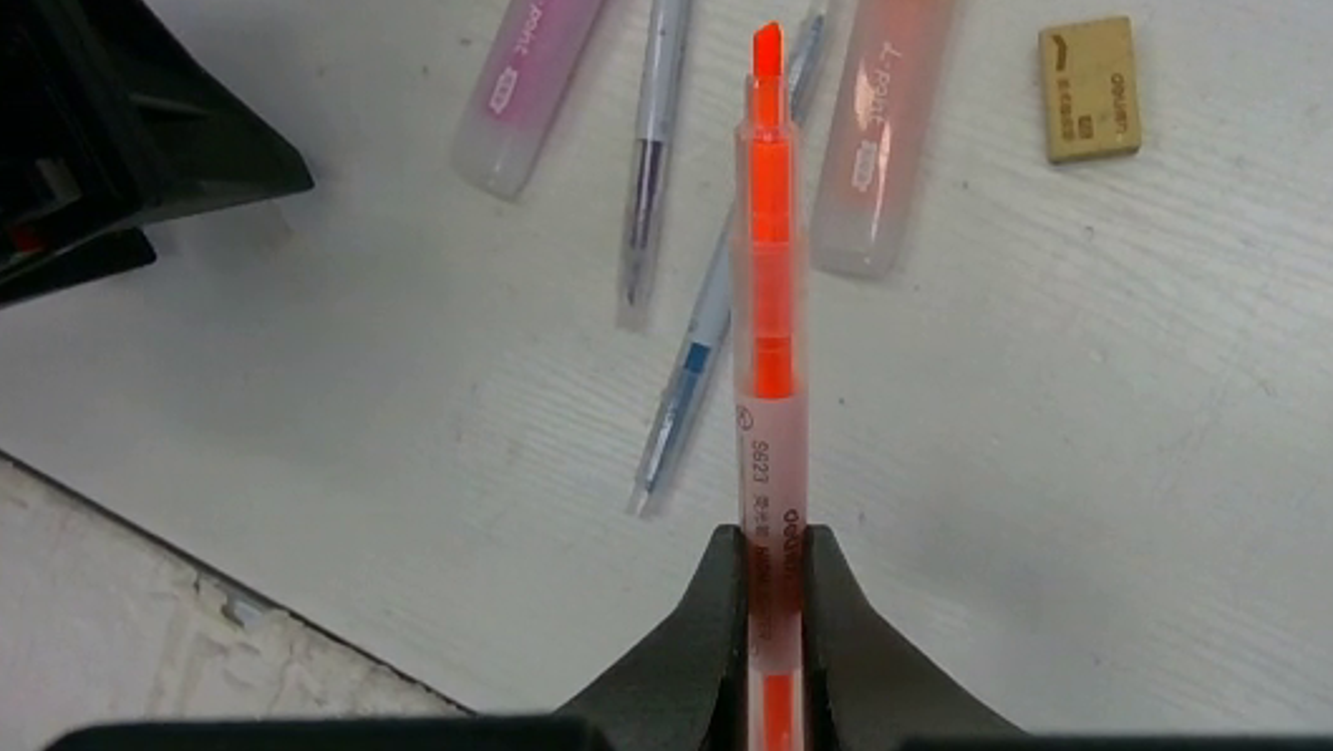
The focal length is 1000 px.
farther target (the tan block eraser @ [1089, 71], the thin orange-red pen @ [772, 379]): The tan block eraser.
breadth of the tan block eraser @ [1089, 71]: 2 cm.
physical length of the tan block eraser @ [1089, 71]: 3 cm.
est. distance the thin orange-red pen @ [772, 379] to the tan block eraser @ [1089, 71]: 16 cm.
